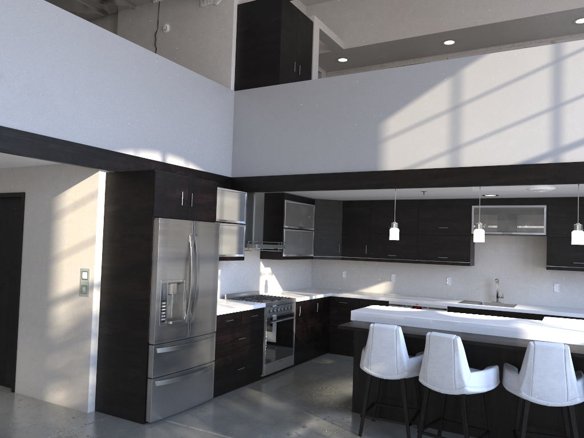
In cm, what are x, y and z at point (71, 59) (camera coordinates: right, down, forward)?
(-190, -144, 434)

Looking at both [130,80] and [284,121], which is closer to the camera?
[130,80]

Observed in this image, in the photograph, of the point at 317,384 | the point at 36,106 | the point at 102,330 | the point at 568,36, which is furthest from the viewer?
the point at 568,36

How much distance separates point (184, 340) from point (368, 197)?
355 cm

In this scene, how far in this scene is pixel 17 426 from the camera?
4.17 m

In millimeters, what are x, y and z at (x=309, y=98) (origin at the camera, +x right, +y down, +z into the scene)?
(208, -1491, 5869)

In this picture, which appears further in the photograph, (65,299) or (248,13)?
(248,13)

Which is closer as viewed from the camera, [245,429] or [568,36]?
[245,429]

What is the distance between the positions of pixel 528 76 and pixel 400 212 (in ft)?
9.61

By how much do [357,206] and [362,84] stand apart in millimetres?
2449

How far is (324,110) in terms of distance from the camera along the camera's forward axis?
18.9 ft

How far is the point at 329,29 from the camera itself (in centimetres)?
733

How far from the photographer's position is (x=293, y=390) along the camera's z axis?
216 inches

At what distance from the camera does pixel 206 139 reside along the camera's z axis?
594cm

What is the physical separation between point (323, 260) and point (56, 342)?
175 inches

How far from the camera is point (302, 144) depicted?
5.89m

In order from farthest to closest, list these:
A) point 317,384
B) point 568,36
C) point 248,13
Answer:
point 568,36 > point 248,13 > point 317,384

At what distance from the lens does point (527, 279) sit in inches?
266

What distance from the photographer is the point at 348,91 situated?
18.5 ft

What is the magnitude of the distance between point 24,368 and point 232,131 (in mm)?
3508

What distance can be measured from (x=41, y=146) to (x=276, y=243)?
3.43 meters

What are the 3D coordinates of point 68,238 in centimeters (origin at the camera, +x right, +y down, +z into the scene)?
(-212, 11, 479)

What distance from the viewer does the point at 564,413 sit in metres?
3.88
